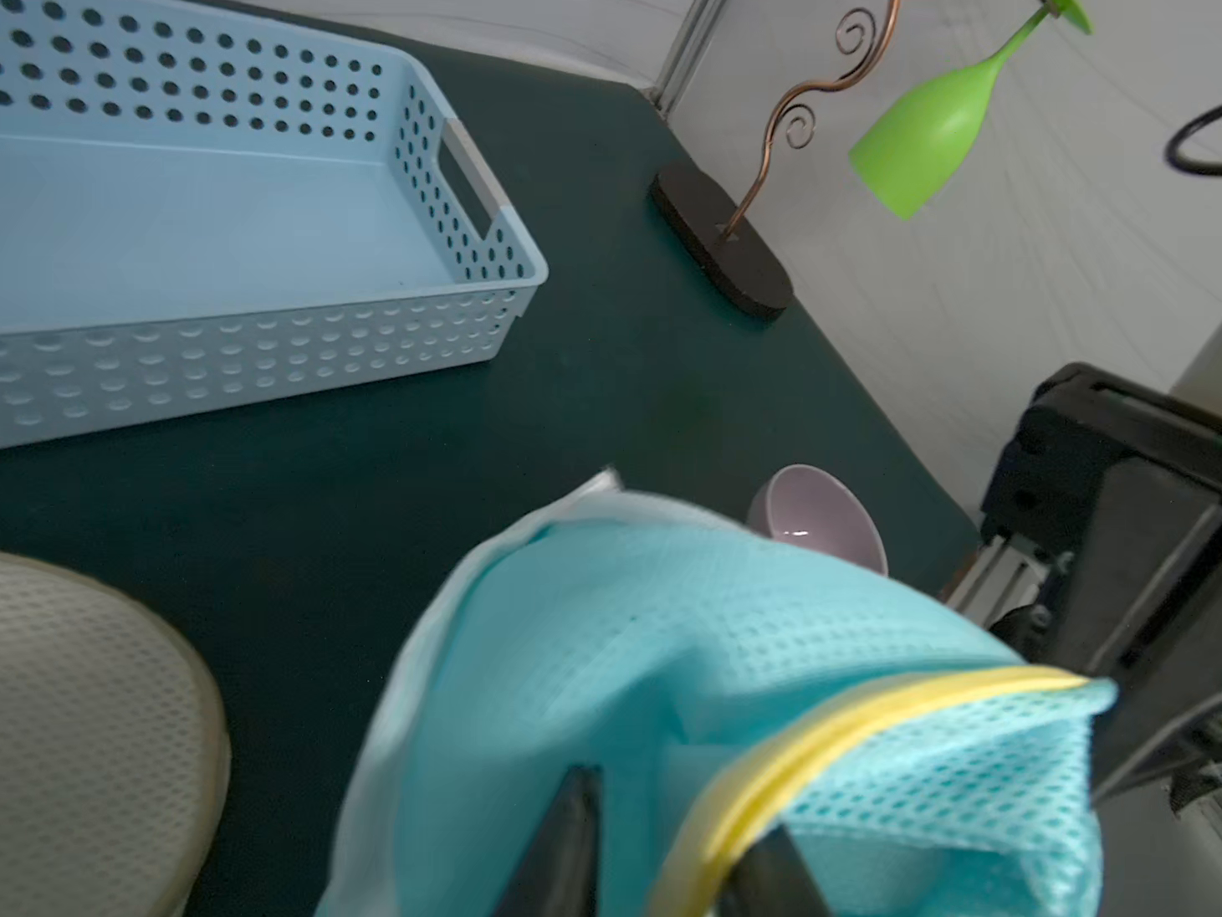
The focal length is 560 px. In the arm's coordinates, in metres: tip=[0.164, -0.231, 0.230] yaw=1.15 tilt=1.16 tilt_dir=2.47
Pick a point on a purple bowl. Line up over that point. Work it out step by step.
Purple bowl: pixel (813, 516)
Spot straight below the gripper: (659, 799)
Offset right in the image ≈ 0.247 m
Offset up in the image ≈ 0.231 m
Image right, in the arm's axes = (cos(yaw), sin(yaw)) = (cos(1.15), sin(1.15)) = (0.408, 0.913)
Image up, in the arm's axes = (-sin(yaw), cos(yaw)) = (-0.913, 0.408)
Move = offset right * image right + offset up * image up = 0.247 * (0.408, 0.913) + 0.231 * (-0.913, 0.408) = (-0.110, 0.320) m
Goal = tip + move = (0.164, -0.231) + (-0.110, 0.320) = (0.054, 0.089) m
Length of the move = sqrt((-0.110)^2 + 0.320^2) = 0.338 m
Lined up to begin with (within 0.02 m)? 0.338 >= 0.02, so no
